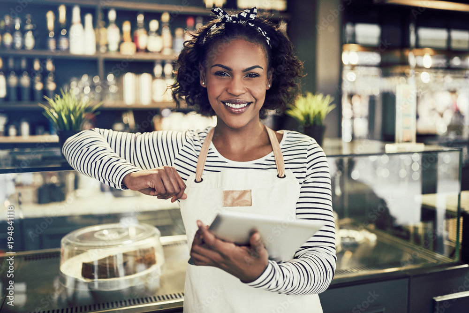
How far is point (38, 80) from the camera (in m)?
2.863
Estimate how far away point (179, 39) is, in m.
3.119
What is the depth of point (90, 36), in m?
2.881
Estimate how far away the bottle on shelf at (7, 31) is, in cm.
276.0
